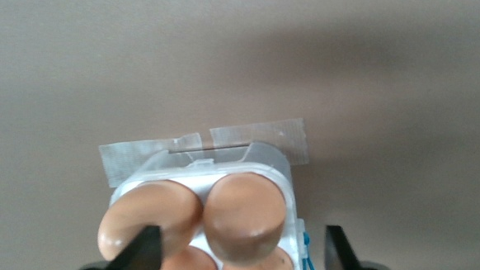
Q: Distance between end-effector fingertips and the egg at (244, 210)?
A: Around 0.021m to the egg at (244, 210).
